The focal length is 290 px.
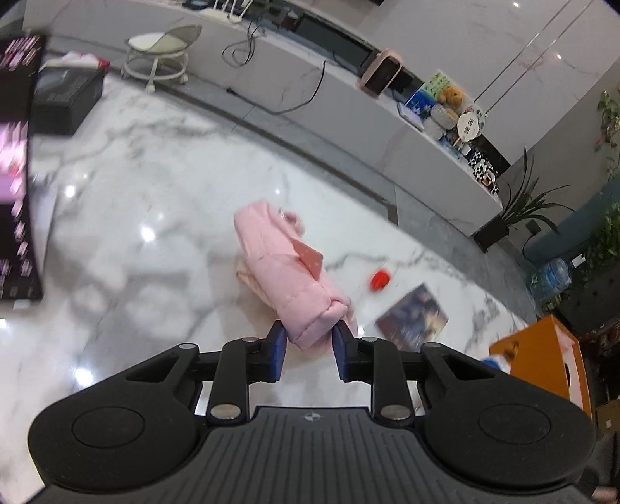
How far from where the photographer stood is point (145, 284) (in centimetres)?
19.3

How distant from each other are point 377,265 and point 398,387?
279mm

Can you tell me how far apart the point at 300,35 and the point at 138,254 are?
150.8 centimetres

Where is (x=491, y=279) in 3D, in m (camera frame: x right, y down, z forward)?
(1.088, 0.122, 1.508)

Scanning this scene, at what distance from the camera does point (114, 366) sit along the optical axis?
5.95 inches

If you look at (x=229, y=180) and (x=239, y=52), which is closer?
(x=229, y=180)

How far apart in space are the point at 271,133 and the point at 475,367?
3.980ft

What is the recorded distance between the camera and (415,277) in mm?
369

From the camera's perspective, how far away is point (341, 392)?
228mm

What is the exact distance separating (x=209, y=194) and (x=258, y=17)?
135.5 centimetres

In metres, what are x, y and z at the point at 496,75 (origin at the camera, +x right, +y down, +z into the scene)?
(0.972, -0.964, 1.052)

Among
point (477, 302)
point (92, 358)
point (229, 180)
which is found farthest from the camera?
point (477, 302)

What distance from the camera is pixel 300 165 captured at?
43.08 inches

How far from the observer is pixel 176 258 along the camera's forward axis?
0.218 m

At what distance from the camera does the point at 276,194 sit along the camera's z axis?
31.7 centimetres

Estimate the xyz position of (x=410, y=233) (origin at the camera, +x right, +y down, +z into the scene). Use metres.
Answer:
(0.441, -0.117, 1.245)

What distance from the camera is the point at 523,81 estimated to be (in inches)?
40.05

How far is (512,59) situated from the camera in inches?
37.43

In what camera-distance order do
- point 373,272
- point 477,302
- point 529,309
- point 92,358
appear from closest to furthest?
1. point 92,358
2. point 373,272
3. point 477,302
4. point 529,309

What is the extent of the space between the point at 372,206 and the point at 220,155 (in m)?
0.963

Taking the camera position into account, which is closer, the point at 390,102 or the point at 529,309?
the point at 390,102

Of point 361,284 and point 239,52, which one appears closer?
point 361,284

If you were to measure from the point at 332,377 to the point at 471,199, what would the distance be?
151.5cm
